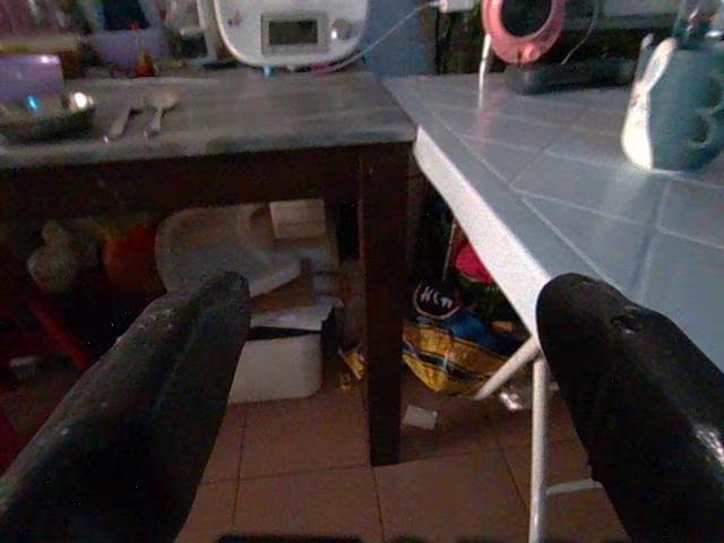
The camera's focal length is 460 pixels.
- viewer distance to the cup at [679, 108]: 36.5 cm
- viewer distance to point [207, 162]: 54.0 cm
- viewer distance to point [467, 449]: 100.0 cm
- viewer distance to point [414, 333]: 100.2 cm
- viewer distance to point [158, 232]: 111.5 cm
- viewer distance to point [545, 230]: 33.3 cm
